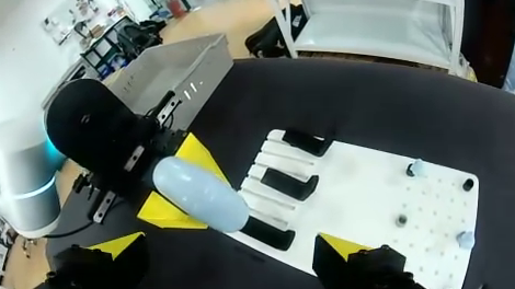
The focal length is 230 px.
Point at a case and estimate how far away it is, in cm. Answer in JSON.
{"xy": [198, 195], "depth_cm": 10.8}
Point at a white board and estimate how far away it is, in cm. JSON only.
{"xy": [372, 191], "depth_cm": 22.2}
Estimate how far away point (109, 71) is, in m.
3.103
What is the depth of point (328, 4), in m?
1.464
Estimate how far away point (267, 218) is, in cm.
26.0
